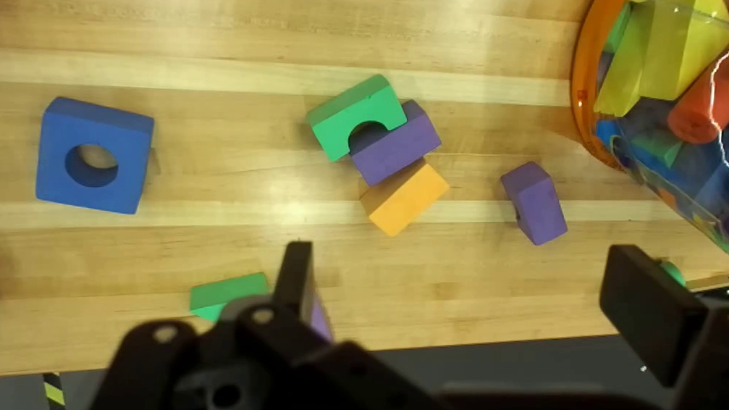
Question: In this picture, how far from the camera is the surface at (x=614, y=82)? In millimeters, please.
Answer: About 470 mm

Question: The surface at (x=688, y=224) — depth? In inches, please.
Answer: About 25.2 in

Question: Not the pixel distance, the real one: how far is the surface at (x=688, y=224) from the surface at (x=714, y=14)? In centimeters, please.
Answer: About 32.4 cm

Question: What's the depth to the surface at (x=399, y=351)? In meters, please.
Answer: About 0.630 m

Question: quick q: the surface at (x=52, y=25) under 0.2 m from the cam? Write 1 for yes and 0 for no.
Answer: 0

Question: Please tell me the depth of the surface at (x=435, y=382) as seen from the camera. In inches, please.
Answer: About 80.8 in

